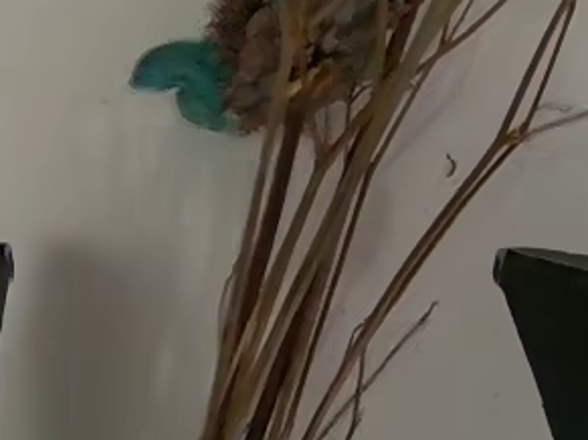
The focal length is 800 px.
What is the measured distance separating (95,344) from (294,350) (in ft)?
0.101

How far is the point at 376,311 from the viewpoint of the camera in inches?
5.25

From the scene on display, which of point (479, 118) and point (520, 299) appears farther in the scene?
point (479, 118)

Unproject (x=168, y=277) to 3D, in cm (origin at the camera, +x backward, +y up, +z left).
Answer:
(-12.5, -0.9, 2.0)

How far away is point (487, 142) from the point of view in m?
0.148

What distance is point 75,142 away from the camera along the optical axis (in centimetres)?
12.5

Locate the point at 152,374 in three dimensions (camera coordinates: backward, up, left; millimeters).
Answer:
(-120, -23, 21)

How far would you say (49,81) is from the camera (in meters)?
0.126

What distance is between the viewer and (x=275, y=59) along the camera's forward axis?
12.1 centimetres

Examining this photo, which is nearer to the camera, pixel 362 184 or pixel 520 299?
pixel 520 299

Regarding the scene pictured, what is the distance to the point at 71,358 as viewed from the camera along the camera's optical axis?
0.384 feet

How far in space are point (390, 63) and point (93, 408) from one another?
71 mm

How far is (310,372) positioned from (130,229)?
0.036 meters

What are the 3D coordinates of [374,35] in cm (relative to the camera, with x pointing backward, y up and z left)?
(-12.8, 2.9, -1.3)

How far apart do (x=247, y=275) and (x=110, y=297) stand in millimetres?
22

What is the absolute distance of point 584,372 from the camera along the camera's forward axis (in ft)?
0.299

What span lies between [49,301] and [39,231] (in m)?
0.011

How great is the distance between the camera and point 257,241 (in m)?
0.130

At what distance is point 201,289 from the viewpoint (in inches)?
4.97
